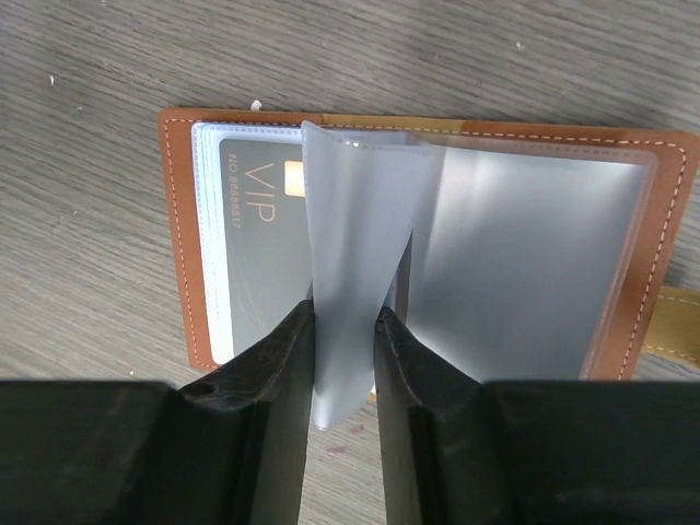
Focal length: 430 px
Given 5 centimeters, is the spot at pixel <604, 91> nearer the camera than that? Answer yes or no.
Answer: no
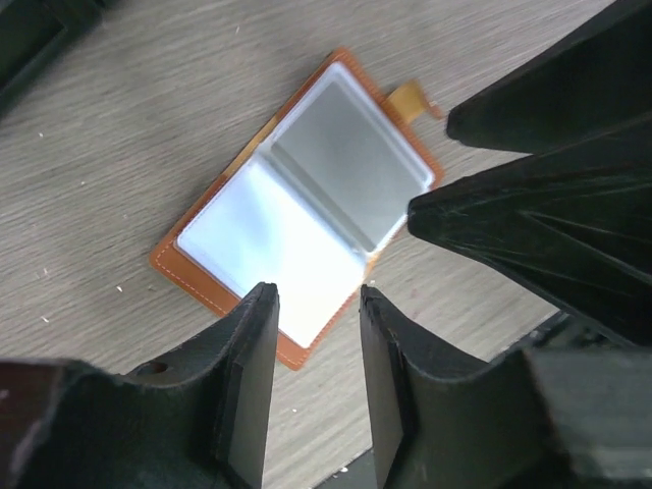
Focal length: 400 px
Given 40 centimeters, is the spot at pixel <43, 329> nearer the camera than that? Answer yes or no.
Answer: yes
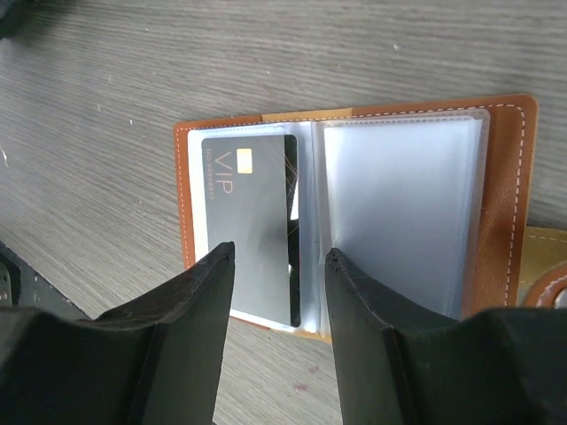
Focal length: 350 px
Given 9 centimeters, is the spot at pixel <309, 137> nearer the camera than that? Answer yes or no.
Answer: no
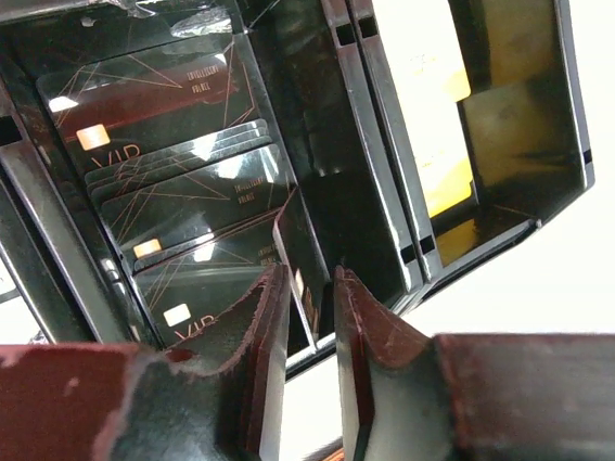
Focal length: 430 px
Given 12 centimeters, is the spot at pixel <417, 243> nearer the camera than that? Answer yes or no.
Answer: no
